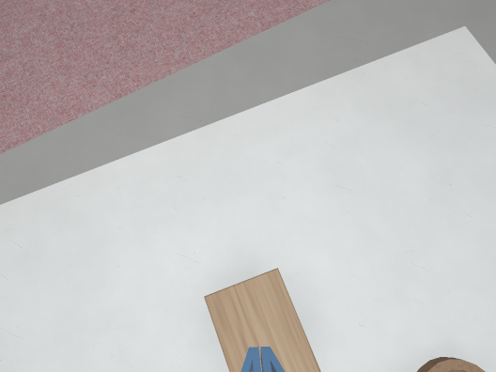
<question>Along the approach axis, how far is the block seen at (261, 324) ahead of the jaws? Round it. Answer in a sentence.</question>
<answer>The forward distance from the fingertips along the tool axis to the block seen at (261, 324) is 6 centimeters.</answer>
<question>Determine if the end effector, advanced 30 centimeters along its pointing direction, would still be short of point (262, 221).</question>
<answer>No.</answer>
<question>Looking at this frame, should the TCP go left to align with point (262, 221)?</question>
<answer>No.</answer>
